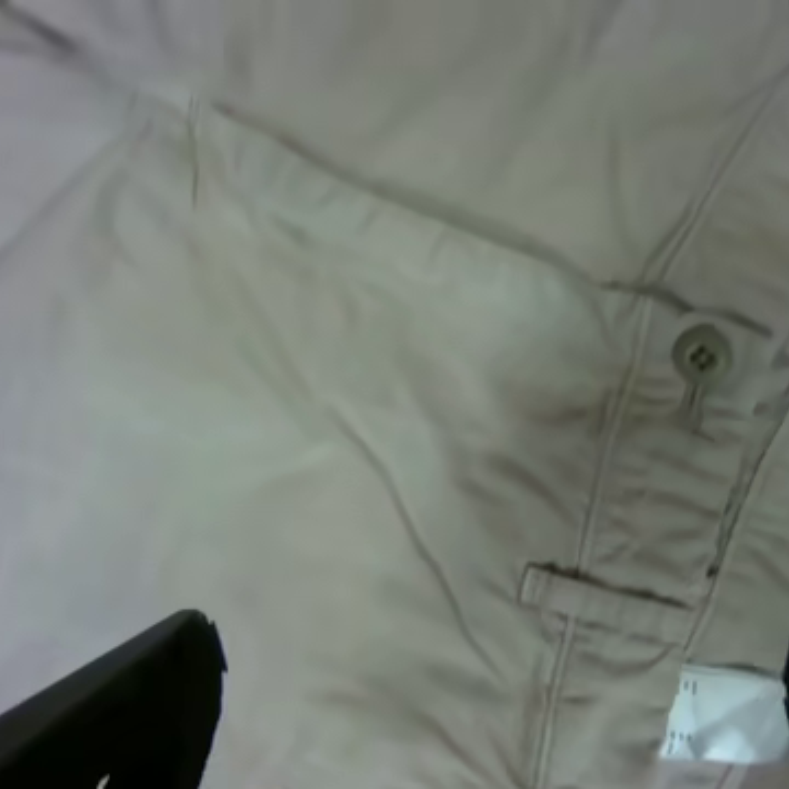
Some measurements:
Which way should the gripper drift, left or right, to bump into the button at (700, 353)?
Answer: right
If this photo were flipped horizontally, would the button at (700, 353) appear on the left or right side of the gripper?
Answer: left
